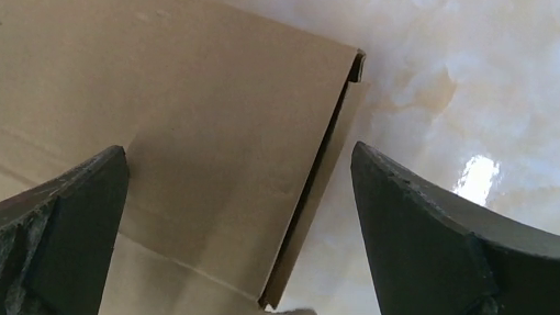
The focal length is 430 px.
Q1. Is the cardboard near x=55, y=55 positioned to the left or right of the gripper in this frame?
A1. Left

